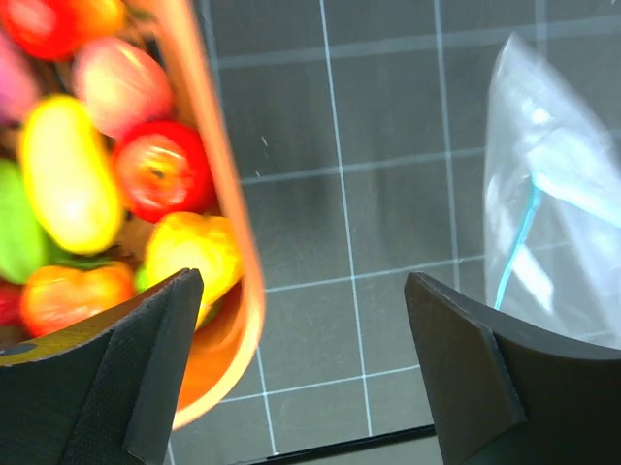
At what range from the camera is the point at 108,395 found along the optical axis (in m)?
0.081

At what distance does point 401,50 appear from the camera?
0.363 meters

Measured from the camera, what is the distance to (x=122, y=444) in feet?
0.287

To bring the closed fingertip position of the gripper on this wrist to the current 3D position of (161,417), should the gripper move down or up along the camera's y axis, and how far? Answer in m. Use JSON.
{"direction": "down", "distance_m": 0.035}

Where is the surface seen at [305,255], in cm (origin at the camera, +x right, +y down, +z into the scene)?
(-0.6, 2.0, 37.9)

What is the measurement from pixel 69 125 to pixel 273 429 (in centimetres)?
34.1

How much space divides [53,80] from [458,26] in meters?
0.368

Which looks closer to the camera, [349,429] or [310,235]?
[310,235]

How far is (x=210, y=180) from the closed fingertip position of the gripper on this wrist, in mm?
156

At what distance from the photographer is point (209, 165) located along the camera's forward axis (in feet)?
0.910

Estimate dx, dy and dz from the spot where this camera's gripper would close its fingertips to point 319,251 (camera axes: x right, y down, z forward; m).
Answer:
(0.012, -0.002, 0.230)

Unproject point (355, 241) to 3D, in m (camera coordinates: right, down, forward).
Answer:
(0.044, 0.007, 0.382)

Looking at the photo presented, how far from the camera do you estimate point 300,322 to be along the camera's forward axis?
38.7 centimetres

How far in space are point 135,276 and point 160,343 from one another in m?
0.212

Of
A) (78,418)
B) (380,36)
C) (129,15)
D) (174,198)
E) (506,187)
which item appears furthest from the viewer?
(506,187)

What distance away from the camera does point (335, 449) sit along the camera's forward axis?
410 mm

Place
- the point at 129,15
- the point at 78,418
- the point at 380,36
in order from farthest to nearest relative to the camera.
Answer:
the point at 380,36 > the point at 129,15 > the point at 78,418

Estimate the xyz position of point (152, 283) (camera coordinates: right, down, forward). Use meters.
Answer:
(-0.103, 0.032, 0.245)

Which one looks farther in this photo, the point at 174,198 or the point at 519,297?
the point at 519,297

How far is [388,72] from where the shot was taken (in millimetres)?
364

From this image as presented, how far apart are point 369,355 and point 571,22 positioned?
15.50 inches

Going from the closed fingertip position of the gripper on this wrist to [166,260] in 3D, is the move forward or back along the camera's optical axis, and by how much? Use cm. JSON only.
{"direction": "forward", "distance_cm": 8.8}

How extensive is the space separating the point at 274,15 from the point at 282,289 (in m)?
0.258

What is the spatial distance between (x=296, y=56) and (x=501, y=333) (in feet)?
1.094

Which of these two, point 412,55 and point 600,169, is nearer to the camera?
point 412,55

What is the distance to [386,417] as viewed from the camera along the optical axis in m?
0.412

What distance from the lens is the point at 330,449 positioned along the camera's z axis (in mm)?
409
